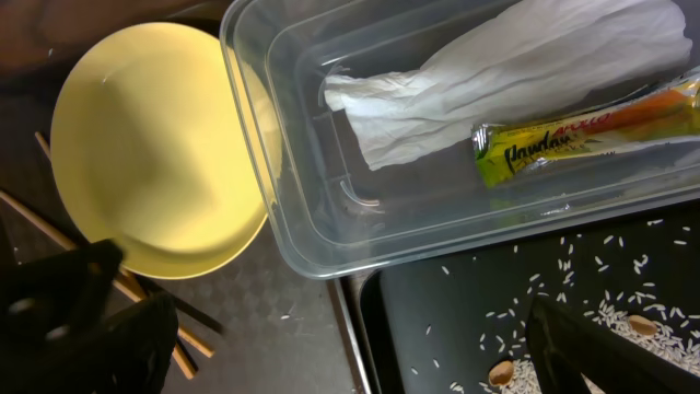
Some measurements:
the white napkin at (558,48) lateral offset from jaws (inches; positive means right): 5
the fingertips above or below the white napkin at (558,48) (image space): below
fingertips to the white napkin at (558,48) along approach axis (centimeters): 16
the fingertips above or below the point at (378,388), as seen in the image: above
